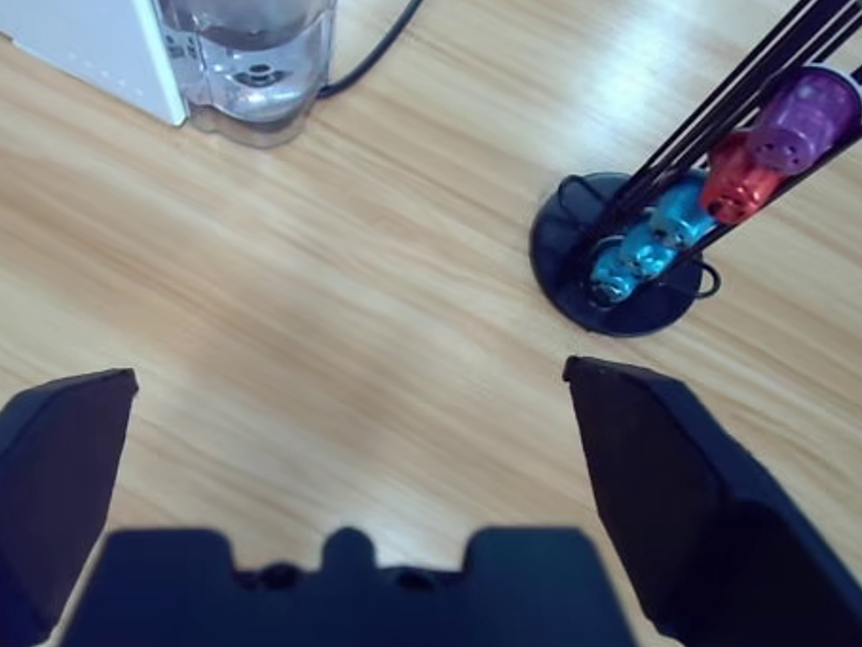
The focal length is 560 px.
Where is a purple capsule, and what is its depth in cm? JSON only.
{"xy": [819, 103], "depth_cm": 19.3}
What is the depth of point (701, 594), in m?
0.079
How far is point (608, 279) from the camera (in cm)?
31.9
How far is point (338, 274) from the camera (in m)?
0.348
